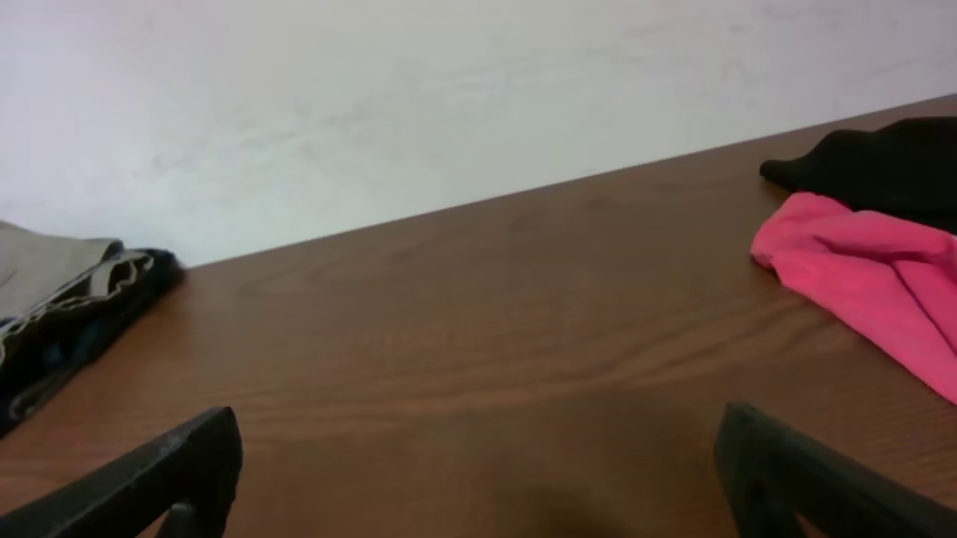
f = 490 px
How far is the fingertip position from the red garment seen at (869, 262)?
about 14.3in
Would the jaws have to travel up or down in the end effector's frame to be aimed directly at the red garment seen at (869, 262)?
down
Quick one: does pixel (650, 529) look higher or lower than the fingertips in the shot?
lower
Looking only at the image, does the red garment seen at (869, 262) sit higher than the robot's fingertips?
yes
